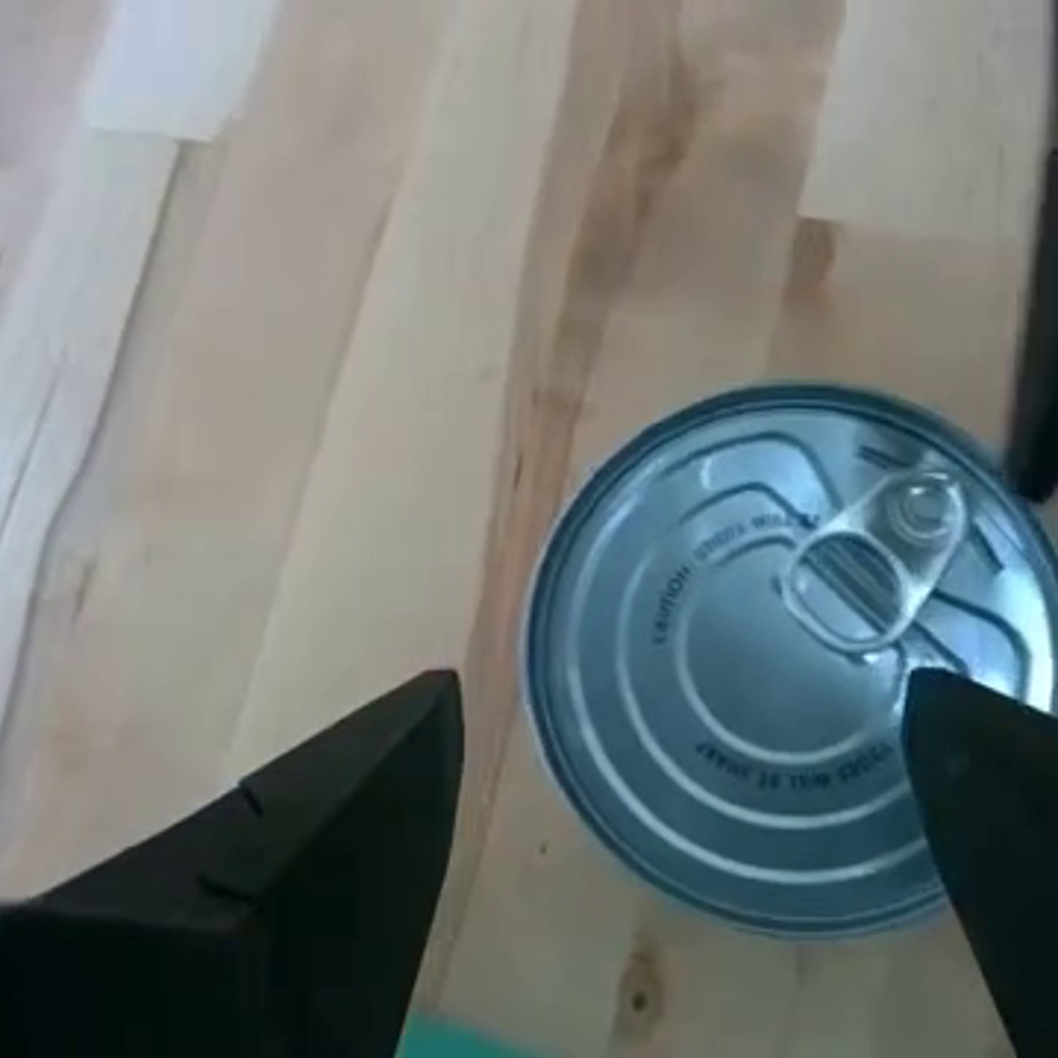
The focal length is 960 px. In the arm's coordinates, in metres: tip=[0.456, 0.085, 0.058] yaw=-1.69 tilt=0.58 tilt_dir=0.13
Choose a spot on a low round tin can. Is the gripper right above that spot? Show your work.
Low round tin can: at (800, 553)
Where the gripper would land: (706, 712)
Gap right in the image ≈ 0.014 m
Gap up in the image ≈ 0.023 m
Image right, in the arm's axes = (cos(yaw), sin(yaw)) = (cos(-1.69), sin(-1.69)) = (-0.119, -0.993)
Image up, in the arm's axes = (-sin(yaw), cos(yaw)) = (0.993, -0.119)
Move = gap right × image right + gap up × image up = 0.014 × (-0.119, -0.993) + 0.023 × (0.993, -0.119) = (0.021, -0.017) m
New position = tip + move = (0.456, 0.085) + (0.021, -0.017) = (0.477, 0.068) m
Length of the move = √(0.021² + (-0.017)²) = 0.027 m
Lined up (within 0.02 m)? 0.027 ≥ 0.02, so no
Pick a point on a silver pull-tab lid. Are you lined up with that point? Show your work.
Silver pull-tab lid: at (865, 571)
Where the gripper would land: (706, 712)
Gap right in the image ≈ 0.024 m
Gap up in the image ≈ 0.020 m
Image right, in the arm's axes = (cos(yaw), sin(yaw)) = (cos(-1.69), sin(-1.69)) = (-0.119, -0.993)
Image up, in the arm's axes = (-sin(yaw), cos(yaw)) = (0.993, -0.119)
Move = gap right × image right + gap up × image up = 0.024 × (-0.119, -0.993) + 0.020 × (0.993, -0.119) = (0.017, -0.026) m
New position = tip + move = (0.456, 0.085) + (0.017, -0.026) = (0.473, 0.059) m
Length of the move = √(0.017² + (-0.026)²) = 0.031 m
Lined up (within 0.02 m)? 0.031 ≥ 0.02, so no
